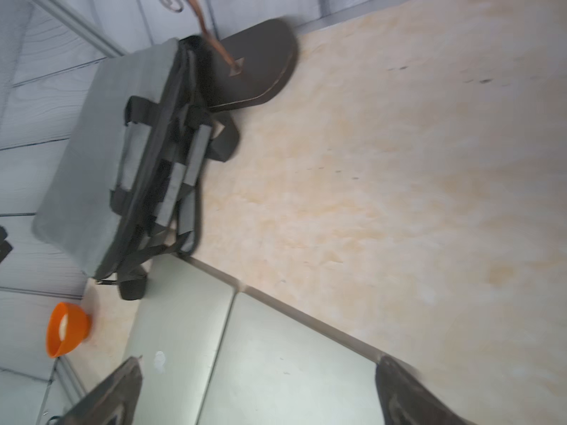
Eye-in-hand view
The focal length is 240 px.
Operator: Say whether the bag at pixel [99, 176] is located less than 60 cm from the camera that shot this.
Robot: Yep.
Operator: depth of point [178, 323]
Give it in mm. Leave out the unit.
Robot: 354
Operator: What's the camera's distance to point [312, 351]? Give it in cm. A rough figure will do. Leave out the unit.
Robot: 25
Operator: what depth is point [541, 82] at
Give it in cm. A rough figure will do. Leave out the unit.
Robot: 22
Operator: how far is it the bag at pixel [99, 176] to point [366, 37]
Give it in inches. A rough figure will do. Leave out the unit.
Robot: 19
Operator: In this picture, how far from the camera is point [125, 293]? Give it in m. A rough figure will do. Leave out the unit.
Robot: 0.38
